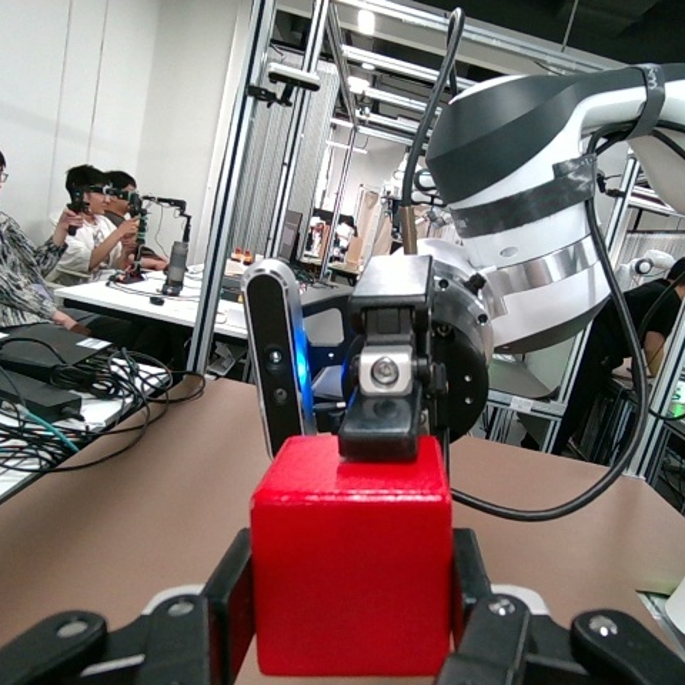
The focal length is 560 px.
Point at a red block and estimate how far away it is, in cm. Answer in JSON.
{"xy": [351, 538], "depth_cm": 13.3}
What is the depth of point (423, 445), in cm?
16.7
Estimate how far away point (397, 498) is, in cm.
13.3
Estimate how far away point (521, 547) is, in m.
0.951
